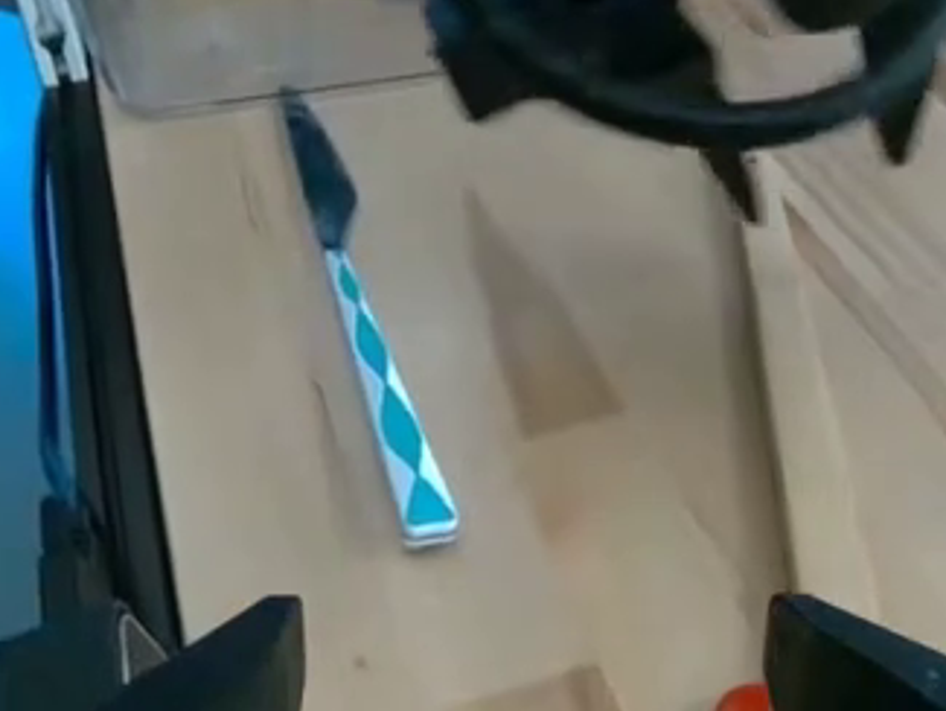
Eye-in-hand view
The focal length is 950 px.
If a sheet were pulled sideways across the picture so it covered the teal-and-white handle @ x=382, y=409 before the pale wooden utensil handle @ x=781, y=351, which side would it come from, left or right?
left
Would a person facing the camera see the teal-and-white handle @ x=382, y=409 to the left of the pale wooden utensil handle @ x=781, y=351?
no
